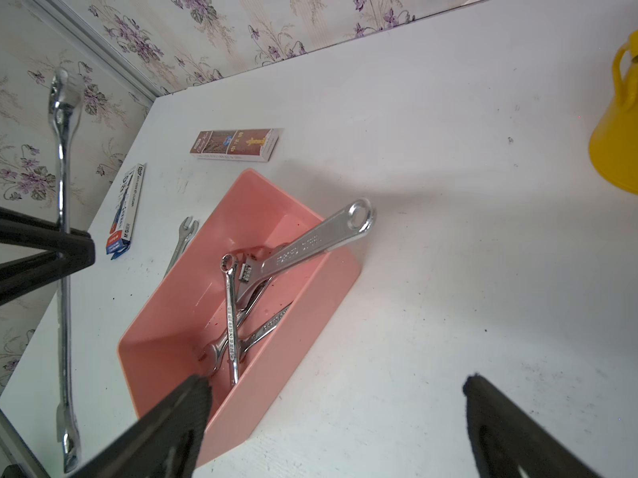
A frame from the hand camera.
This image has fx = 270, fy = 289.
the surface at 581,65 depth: 26 cm
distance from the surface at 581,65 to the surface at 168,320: 52 cm
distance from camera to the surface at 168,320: 33 cm
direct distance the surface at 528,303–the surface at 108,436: 52 cm
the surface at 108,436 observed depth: 37 cm
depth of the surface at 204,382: 10 cm
